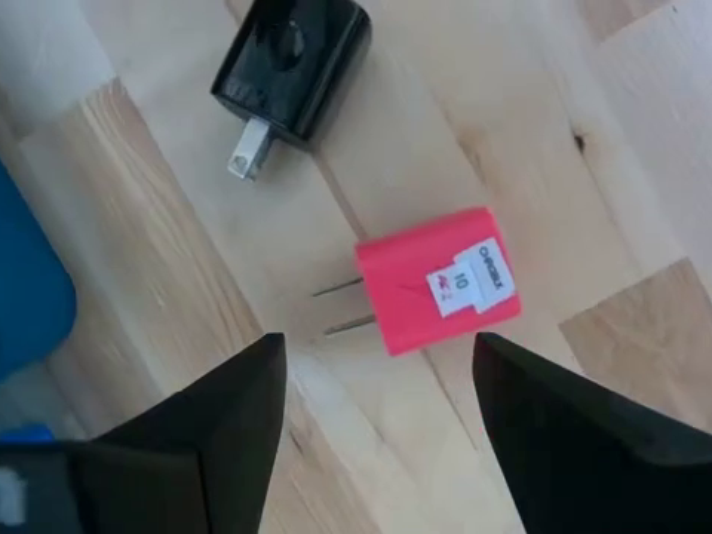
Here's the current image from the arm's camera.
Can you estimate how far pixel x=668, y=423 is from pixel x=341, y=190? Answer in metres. From pixel x=341, y=190 to pixel x=668, y=423 it is 0.115 metres.
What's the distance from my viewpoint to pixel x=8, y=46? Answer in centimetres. The range from the camera to pixel x=8, y=46 is 16.2 centimetres.
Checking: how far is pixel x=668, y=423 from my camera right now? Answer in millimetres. The distance from the camera to pixel x=668, y=423 is 66 millimetres.
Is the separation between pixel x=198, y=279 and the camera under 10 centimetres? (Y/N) N
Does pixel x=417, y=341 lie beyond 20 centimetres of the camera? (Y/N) N
